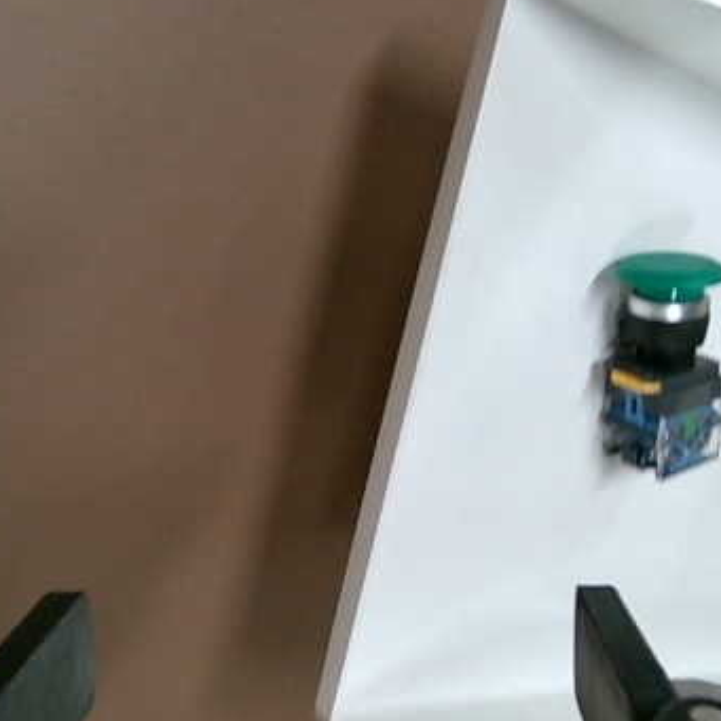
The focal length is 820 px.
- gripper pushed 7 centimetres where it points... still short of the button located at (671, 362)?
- Yep.
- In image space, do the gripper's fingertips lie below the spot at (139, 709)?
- Nope.
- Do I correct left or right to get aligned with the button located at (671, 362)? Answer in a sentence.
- Relative to the end effector, the button located at (671, 362) falls on the right.
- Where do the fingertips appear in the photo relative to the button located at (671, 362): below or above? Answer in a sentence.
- The fingertips appear below the button located at (671, 362) in the photo.
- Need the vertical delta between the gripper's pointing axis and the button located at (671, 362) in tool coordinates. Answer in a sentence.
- From the hand camera's perspective, the button located at (671, 362) is offset from the gripper centerline by 2.6 centimetres up.
